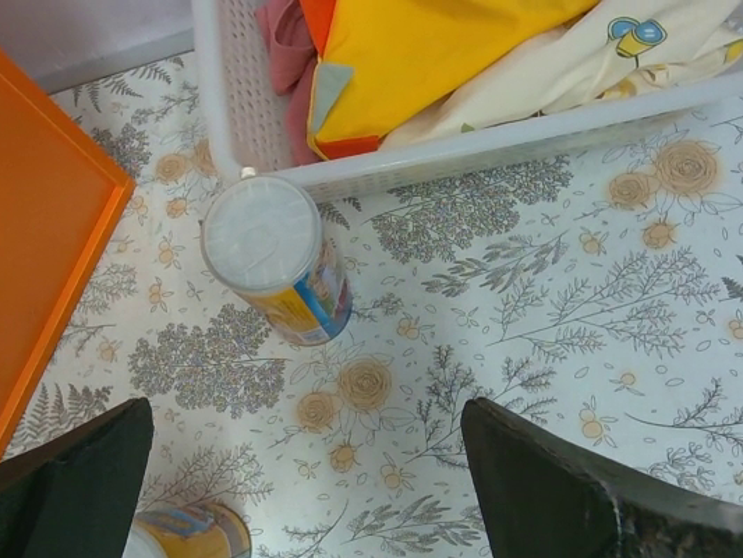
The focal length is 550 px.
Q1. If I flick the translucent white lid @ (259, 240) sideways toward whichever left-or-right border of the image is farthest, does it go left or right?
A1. right

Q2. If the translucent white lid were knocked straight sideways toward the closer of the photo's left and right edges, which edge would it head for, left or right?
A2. left

